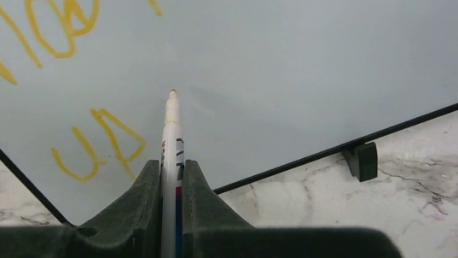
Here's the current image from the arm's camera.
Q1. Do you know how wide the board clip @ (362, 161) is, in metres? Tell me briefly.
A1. Edge to edge, the board clip @ (362, 161) spans 0.021 metres.

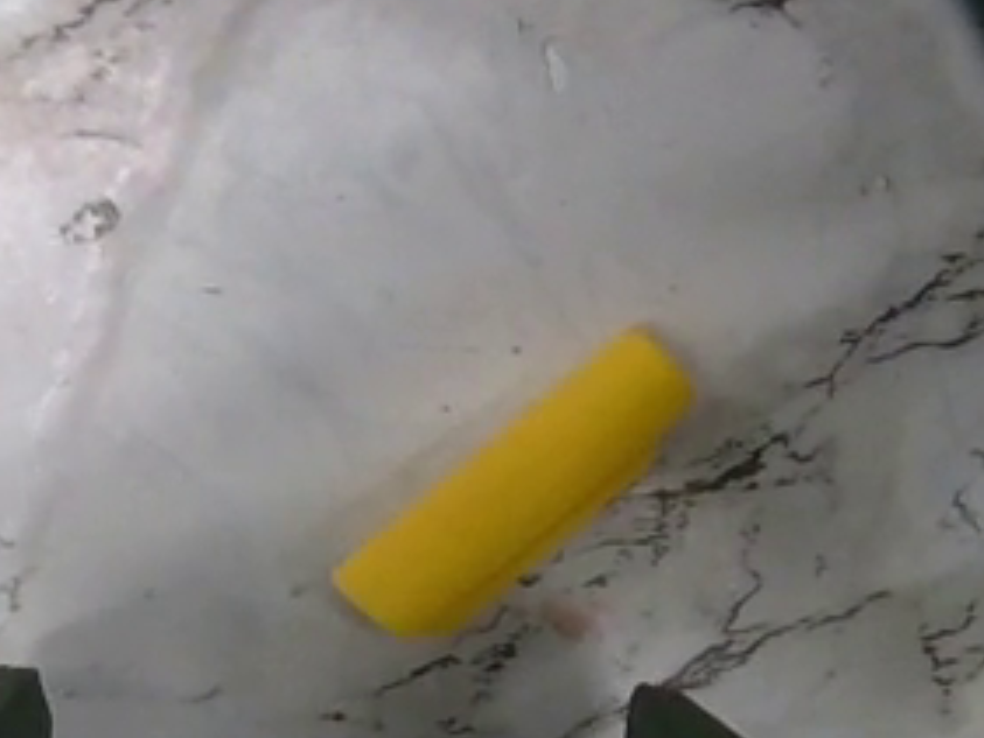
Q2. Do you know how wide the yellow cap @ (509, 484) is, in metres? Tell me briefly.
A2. Edge to edge, the yellow cap @ (509, 484) spans 0.014 metres.

